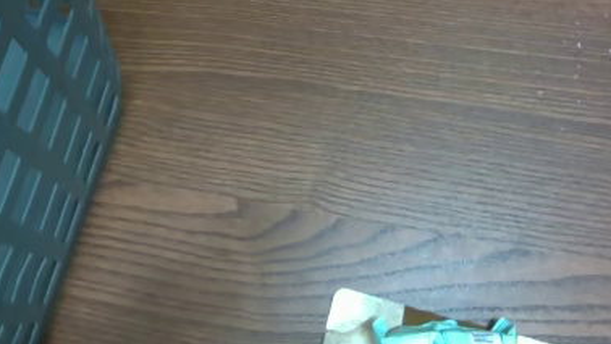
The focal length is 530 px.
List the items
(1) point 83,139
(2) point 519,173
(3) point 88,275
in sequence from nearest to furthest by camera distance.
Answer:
(1) point 83,139, (3) point 88,275, (2) point 519,173

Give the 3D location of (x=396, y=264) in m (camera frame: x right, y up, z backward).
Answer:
(0.057, -0.059, -0.338)

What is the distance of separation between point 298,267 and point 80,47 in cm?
18.2

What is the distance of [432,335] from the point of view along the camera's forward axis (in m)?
0.297

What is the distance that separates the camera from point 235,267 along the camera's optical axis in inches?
13.15

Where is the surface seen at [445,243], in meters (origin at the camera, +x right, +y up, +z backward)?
(0.088, -0.046, -0.343)

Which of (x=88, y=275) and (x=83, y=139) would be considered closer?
(x=83, y=139)

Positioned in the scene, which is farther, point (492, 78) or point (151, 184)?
point (492, 78)

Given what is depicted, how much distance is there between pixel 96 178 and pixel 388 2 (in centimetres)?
23.9

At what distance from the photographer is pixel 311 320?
1.069 ft

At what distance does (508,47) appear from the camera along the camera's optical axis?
1.257 ft

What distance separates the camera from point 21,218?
0.247m

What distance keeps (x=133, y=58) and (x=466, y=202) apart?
0.251 meters

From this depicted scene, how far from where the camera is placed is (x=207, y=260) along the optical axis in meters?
0.335

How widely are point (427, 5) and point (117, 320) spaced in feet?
1.000

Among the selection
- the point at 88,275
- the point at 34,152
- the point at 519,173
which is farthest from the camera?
the point at 519,173

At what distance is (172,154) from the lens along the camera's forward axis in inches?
13.98

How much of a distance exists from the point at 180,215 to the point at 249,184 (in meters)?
0.051

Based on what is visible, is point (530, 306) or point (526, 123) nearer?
point (530, 306)

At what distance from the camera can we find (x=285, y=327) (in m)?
0.324

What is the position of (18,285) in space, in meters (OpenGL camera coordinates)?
(-0.151, -0.059, -0.259)

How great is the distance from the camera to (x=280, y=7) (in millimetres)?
389

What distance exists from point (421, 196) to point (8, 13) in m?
0.256
